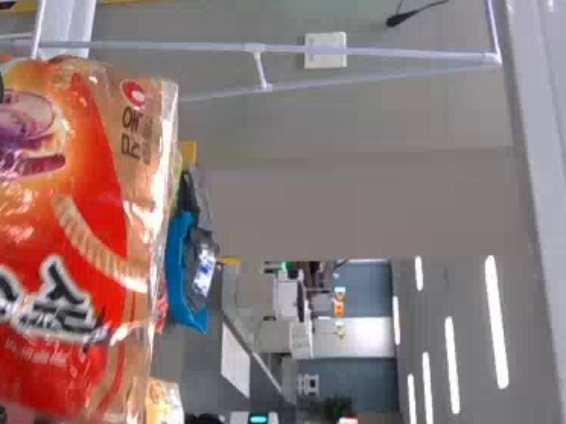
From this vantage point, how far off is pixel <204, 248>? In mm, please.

roughly 1610 mm

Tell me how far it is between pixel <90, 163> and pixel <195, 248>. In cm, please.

roughly 131.4 cm

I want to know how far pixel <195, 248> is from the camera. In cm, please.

roughly 154.2 cm

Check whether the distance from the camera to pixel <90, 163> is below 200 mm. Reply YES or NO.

NO

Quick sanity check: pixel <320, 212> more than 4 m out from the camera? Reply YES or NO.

NO

